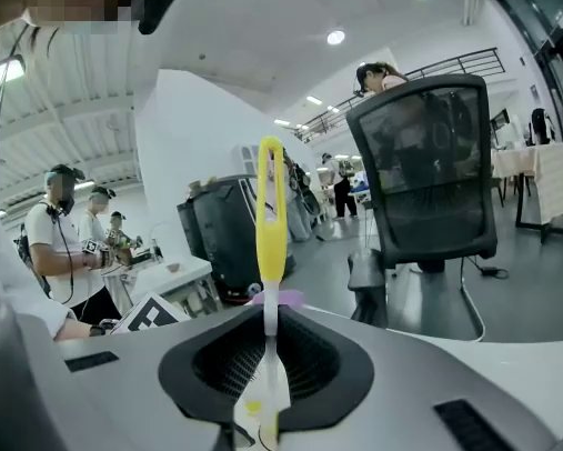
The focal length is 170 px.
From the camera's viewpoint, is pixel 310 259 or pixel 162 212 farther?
pixel 310 259

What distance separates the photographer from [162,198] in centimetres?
139.7

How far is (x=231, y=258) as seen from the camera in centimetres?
133.1

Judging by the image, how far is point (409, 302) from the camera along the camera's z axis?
81.9cm

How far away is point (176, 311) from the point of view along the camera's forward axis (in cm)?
17.2

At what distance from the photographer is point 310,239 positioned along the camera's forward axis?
273.7 centimetres

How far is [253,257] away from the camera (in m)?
1.414

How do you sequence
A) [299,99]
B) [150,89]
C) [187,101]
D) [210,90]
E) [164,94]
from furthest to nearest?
[299,99], [210,90], [187,101], [164,94], [150,89]

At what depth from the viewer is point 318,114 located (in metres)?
5.522

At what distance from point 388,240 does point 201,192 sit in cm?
131.1

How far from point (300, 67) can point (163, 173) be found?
19.130ft

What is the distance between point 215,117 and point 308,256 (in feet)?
8.720

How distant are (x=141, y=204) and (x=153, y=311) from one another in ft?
15.792

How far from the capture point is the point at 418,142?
0.416 meters

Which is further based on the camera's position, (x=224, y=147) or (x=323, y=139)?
(x=323, y=139)

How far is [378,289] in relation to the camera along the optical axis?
0.176 metres

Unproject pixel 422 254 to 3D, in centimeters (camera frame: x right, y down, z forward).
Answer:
(50.9, 10.8, 50.4)

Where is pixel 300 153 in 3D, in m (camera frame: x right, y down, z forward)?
(0.488, -1.831, 4.078)

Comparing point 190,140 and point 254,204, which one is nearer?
point 254,204

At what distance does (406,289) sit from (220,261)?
4.633 feet

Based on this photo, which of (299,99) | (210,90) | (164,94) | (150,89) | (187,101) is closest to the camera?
(150,89)

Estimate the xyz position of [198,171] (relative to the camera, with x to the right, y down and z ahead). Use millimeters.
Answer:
(-1143, -740, 2097)

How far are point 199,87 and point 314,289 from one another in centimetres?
350.9
